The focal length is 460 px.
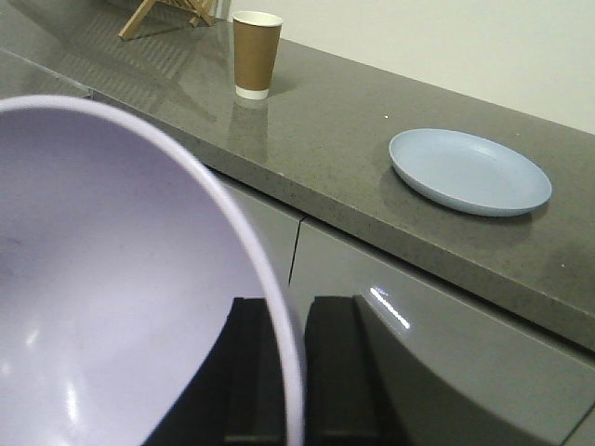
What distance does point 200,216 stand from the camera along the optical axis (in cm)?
13.6

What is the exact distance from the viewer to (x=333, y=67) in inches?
42.44

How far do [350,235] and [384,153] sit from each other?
0.173 m

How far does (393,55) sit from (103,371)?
109.8 centimetres

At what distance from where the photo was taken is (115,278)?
16.0 centimetres

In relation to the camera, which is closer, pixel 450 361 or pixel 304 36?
pixel 450 361

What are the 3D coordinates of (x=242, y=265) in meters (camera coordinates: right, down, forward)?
(-0.016, 0.016, 0.135)

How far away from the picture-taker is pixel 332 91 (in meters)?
0.935

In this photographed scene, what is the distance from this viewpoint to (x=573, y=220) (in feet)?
2.048

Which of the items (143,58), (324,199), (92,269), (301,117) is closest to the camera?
(92,269)

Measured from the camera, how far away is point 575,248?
573 millimetres

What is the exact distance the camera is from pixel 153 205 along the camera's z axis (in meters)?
0.142

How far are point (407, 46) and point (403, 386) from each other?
112.9cm

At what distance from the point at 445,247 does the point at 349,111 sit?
1.303 ft

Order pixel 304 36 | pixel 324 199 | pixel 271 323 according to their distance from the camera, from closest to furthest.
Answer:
pixel 271 323 → pixel 324 199 → pixel 304 36

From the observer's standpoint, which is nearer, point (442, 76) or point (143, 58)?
point (143, 58)

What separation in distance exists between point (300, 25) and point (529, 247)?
2.963 ft

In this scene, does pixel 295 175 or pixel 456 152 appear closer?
pixel 295 175

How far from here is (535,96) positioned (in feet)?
3.215

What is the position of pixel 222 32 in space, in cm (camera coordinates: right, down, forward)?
(-19.1, -46.5, 120.4)

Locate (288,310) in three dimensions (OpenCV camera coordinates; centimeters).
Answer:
(-0.2, 2.0, 9.4)

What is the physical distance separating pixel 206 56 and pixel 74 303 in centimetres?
94.1

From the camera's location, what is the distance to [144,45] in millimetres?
1022
